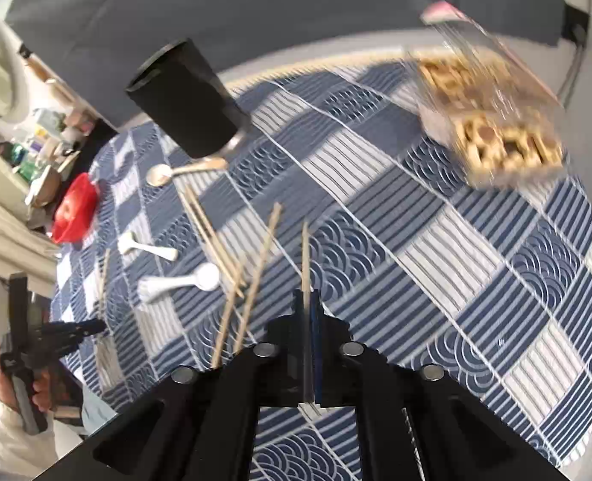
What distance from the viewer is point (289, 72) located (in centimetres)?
37.1

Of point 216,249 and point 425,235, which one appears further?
point 216,249

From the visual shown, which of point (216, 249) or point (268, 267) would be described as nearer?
point (268, 267)

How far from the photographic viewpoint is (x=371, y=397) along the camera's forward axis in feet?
0.184

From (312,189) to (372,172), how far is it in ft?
0.211

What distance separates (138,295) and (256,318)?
19.3 centimetres

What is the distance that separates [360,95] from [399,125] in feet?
0.252

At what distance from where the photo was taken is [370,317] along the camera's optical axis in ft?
0.673

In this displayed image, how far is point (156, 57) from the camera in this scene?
25.4 centimetres

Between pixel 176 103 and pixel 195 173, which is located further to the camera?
pixel 195 173

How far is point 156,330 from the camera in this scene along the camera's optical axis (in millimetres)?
280

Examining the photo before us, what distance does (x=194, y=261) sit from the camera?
294mm

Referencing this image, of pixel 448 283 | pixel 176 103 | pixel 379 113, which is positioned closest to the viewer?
pixel 448 283

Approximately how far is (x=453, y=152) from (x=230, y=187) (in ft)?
0.849

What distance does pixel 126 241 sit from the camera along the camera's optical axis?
0.360 m

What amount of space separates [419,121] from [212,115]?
0.247 metres

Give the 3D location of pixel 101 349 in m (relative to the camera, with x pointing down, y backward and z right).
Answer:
(0.176, -0.309, -0.312)

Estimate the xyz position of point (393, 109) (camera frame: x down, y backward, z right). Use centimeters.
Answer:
(-15.5, -27.1, 11.5)

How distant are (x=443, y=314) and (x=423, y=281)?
3.3 centimetres

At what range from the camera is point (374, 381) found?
0.062m

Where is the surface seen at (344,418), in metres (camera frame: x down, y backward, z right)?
(0.149, -0.180, 0.040)

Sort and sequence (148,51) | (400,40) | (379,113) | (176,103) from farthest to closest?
(148,51)
(400,40)
(379,113)
(176,103)

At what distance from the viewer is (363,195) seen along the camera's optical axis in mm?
247
